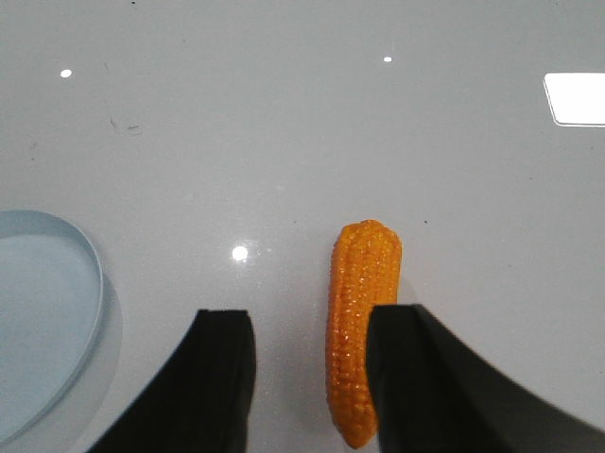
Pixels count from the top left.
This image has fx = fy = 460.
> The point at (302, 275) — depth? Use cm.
~33.7 cm
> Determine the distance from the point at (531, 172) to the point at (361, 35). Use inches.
~9.1 in
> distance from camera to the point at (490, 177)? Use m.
~0.374 m
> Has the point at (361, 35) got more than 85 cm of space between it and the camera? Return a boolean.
false
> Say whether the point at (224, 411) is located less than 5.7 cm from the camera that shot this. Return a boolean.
false
